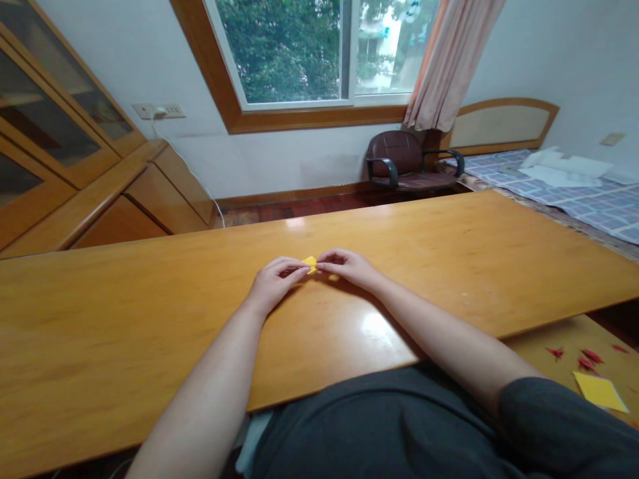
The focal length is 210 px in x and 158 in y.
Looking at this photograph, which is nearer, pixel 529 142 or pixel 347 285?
pixel 347 285

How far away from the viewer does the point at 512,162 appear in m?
1.553

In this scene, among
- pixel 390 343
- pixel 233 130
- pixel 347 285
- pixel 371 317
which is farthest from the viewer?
pixel 233 130

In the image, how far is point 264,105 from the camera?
133.1cm

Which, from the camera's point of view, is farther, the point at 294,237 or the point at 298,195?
the point at 298,195

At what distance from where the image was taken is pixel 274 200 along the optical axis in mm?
1932

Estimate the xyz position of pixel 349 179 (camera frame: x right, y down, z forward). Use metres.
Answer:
(0.278, -0.740, 1.907)

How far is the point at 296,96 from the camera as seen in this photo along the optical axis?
4.381 metres

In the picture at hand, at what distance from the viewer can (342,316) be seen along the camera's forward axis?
0.372 m

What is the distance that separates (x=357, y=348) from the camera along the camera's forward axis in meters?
0.326

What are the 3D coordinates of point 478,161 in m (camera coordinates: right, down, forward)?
(1.245, -0.810, 1.545)

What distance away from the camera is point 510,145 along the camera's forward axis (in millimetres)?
1718

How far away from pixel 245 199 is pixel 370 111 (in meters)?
1.348

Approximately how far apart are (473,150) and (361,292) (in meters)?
2.069

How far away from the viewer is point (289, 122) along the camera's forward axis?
4.729ft

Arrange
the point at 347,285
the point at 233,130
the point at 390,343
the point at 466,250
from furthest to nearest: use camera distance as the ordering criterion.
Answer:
1. the point at 233,130
2. the point at 466,250
3. the point at 347,285
4. the point at 390,343

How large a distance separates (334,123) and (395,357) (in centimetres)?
178.1

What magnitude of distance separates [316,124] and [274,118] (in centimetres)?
28.2

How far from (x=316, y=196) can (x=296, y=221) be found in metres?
1.353

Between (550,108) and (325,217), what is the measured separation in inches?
94.83

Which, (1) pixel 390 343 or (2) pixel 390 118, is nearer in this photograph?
(1) pixel 390 343

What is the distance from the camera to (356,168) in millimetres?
1835

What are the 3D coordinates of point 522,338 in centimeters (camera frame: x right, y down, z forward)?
(58.3, 38.0, 55.8)
